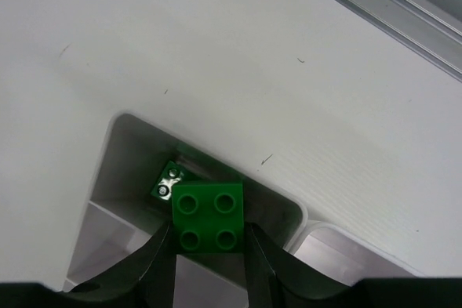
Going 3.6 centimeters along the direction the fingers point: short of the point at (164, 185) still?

Yes.

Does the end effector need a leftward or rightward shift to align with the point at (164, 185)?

Left.

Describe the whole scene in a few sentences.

A dark gripper holds a green toy building brick with four round studs above a pale container with compartments. Another green piece lies at the bottom of the container, in shadow. Around it is a plain whitish surface with a few small dark marks, and a metallic-looking strip crosses the top right corner.

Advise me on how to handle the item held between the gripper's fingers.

Keep a steady, moderate grip on its opposite sides so it doesn't slip or twist.

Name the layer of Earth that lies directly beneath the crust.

The mantle

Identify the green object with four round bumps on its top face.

It is a toy building brick with a two-by-two pattern of studs.

